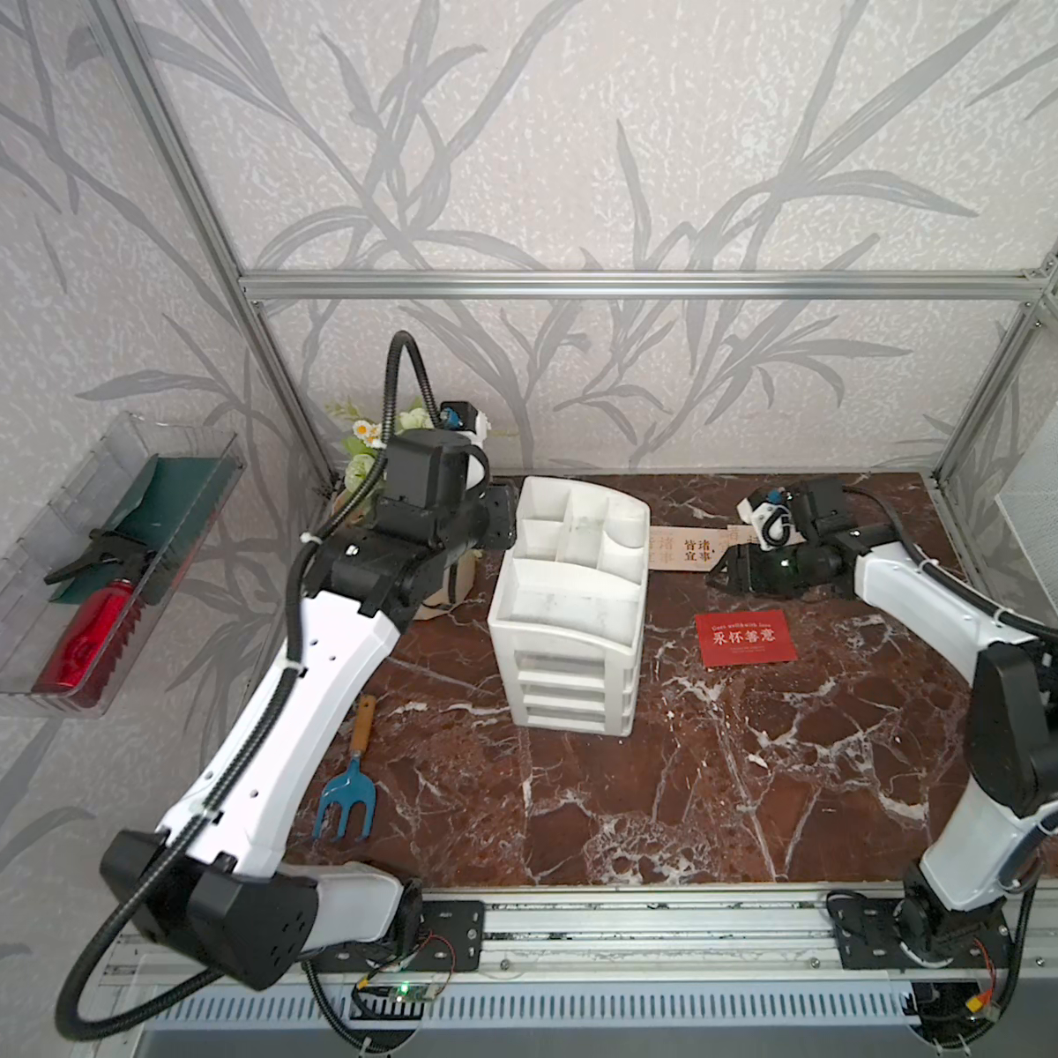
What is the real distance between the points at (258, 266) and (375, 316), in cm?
16.9
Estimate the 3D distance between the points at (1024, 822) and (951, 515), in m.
0.83
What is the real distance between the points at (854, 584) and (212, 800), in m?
0.58
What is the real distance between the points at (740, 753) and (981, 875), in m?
0.34
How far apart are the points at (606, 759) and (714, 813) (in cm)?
15.8
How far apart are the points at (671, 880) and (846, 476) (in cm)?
79.1
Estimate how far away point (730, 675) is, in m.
0.97
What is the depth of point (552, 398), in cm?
115.4
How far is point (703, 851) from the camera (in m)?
0.82
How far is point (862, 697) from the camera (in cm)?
95.0
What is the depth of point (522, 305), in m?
1.01
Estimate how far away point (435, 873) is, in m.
0.80
